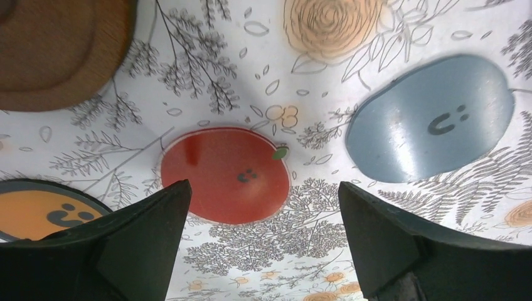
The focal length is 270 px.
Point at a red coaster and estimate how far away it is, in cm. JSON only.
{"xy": [218, 157], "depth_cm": 15.5}
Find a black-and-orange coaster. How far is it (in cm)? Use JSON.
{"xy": [45, 207], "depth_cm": 17.3}
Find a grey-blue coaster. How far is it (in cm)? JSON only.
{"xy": [431, 123], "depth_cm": 14.7}
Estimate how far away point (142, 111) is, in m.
0.133
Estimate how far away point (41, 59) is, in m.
0.104
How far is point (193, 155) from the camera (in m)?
0.153
